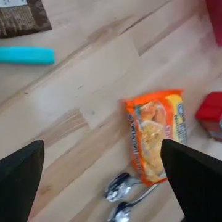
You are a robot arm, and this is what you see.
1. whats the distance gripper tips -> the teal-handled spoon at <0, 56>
16.4 cm in a straight line.
